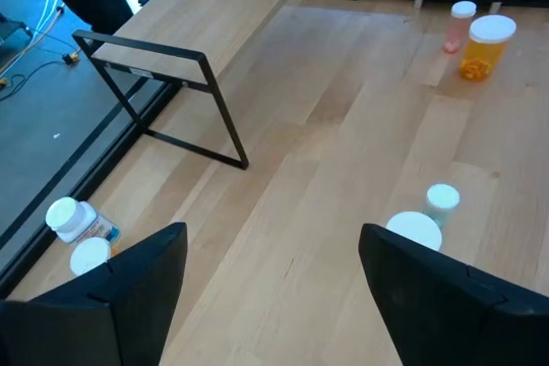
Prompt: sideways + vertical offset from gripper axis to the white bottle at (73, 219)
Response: left: 206 mm and down: 110 mm

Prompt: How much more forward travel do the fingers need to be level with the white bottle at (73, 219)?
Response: 245 mm

